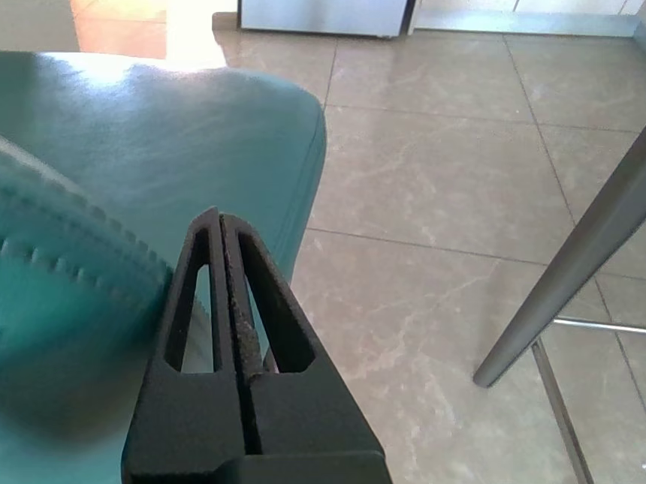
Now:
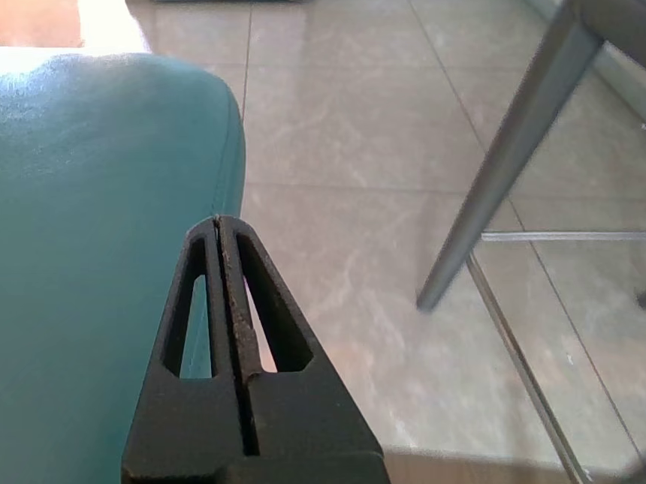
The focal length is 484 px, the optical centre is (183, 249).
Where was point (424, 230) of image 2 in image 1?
[491, 299]
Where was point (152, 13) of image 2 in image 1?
[236, 42]
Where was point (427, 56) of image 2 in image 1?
[519, 109]
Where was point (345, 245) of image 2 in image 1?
[404, 304]
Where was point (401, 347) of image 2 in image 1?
[451, 422]
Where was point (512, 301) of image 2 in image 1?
[583, 390]
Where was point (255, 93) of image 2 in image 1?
[330, 133]
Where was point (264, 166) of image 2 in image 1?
[330, 211]
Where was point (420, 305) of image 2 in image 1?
[477, 379]
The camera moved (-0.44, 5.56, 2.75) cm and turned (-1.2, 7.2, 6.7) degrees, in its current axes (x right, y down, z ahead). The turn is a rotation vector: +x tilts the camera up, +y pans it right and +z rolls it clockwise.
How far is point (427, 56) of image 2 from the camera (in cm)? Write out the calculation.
Match in image 1: (519, 109)
Lens distortion: small
Without the rotation = (519, 109) rotated by (1.2, -7.2, -6.7) degrees = (420, 76)
Disparity in y = 76 - 56 = 20 px
Pixels from centre = 76 - 249 = -173 px
Depth = (focal length · move down - pixels from centre · move ahead) / disparity = (484 · 5.56 - (-173) · 2.75) / 20 = (2691.04 - (-475.75)) / 20 = 3166.79 / 20 = 158.3 cm
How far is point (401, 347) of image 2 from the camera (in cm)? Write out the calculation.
Match in image 1: (451, 422)
Lens distortion: small
Without the rotation = (451, 422) rotated by (1.2, -7.2, -6.7) degrees = (391, 374)
Disparity in y = 374 - 347 = 27 px
Pixels from centre = 374 - 249 = 125 px
Depth = (focal length · move down - pixels from centre · move ahead) / disparity = (484 · 5.56 - 125 · 2.75) / 27 = (2691.04 - 343.75) / 27 = 2347.29 / 27 = 86.9 cm
